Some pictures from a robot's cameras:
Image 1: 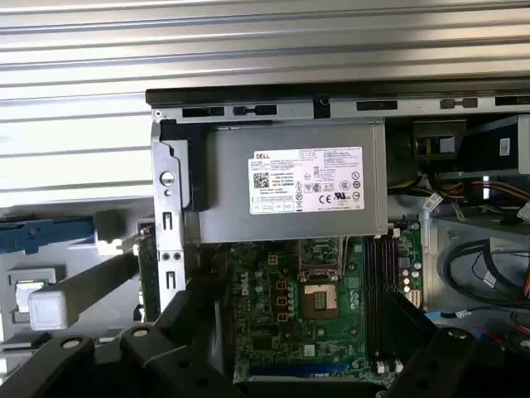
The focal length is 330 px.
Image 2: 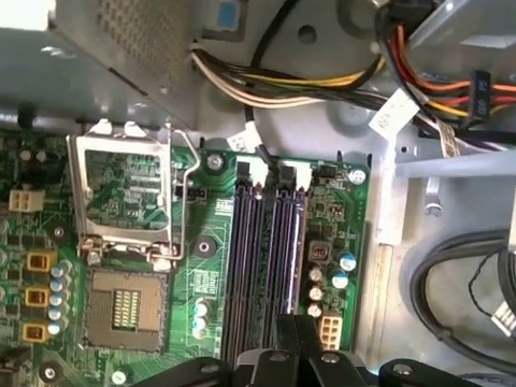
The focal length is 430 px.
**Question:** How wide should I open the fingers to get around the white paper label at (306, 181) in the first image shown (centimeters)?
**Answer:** Somewhere near 4.3 centimetres.

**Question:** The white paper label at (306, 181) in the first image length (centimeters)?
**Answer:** It's 7.8 centimetres long.

